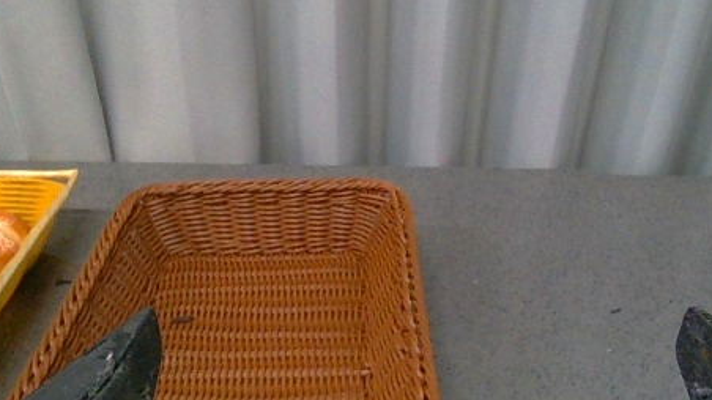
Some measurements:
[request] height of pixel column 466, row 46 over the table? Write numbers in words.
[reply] one hundred thirty-six millimetres
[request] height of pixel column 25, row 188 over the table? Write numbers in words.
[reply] forty-six millimetres
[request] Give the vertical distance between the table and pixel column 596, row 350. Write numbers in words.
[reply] zero millimetres
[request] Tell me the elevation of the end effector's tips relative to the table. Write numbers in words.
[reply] two hundred seventy-three millimetres
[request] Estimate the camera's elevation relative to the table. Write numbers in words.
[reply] three hundred forty-two millimetres
